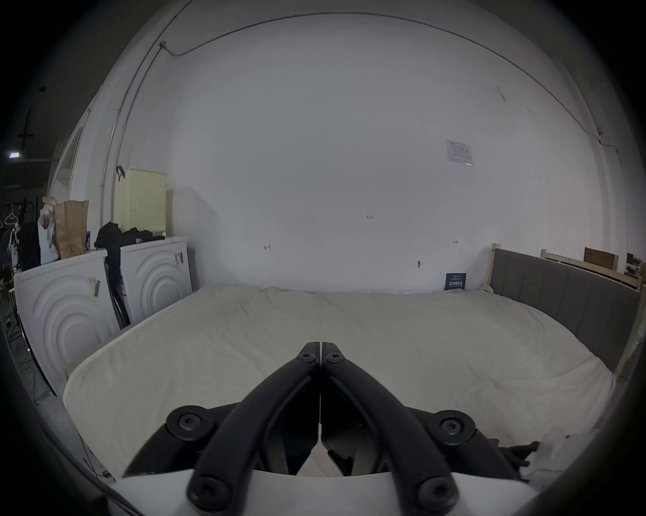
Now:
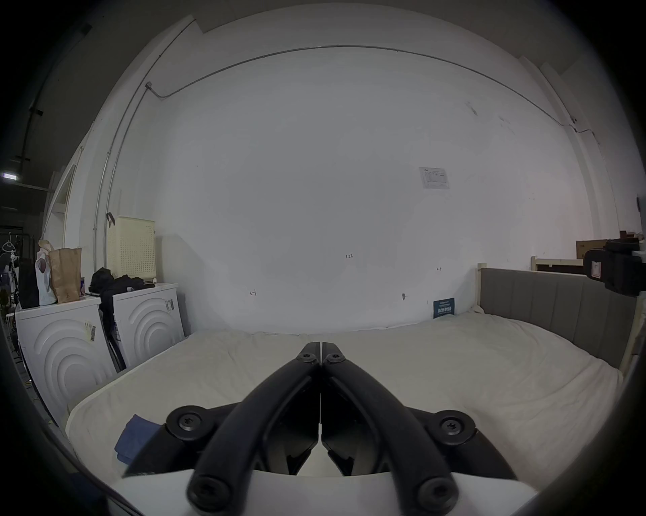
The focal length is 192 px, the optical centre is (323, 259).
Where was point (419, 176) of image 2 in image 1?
[444, 148]
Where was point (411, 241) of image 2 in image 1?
[432, 210]
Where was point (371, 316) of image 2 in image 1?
[385, 280]
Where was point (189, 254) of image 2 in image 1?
[202, 206]
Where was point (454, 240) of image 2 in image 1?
[472, 216]
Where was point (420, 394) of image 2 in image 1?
[437, 357]
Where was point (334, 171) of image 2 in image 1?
[361, 131]
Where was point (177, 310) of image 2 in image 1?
[186, 263]
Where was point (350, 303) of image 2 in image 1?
[365, 265]
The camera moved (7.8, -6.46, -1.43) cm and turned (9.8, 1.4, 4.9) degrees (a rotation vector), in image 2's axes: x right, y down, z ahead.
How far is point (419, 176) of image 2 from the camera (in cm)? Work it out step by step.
Match in image 1: (444, 148)
Lens distortion: too large to triangulate
Depth: about 114.5 cm
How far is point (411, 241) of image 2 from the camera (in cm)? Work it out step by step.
Match in image 1: (432, 210)
Lens distortion: too large to triangulate
Depth: about 115.2 cm
